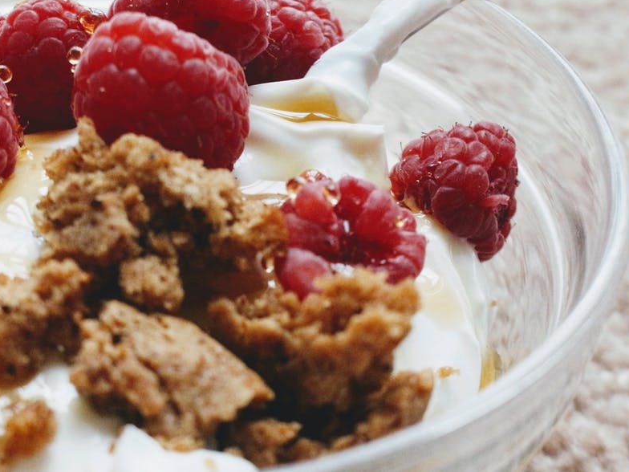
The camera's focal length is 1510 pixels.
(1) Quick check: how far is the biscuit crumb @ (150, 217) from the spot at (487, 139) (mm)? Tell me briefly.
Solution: Straight line: 50 mm.
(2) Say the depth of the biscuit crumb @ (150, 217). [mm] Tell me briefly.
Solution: 161 mm.
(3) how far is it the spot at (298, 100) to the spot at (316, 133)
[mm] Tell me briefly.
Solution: Estimated: 7 mm.
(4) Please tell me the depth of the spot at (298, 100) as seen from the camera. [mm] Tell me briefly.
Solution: 195 mm or so.
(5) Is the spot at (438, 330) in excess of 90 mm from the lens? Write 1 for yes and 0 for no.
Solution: 1
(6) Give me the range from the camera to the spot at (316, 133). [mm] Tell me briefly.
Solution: Its depth is about 190 mm.
